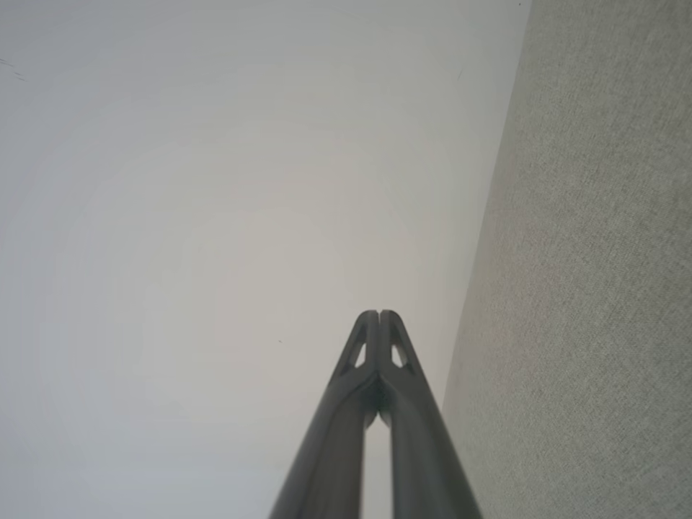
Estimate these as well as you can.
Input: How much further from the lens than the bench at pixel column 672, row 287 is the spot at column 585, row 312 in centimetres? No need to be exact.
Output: About 6 centimeters
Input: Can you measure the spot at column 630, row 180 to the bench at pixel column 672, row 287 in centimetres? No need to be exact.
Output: About 5 centimeters
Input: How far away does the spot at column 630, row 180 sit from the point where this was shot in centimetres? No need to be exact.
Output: About 16 centimeters
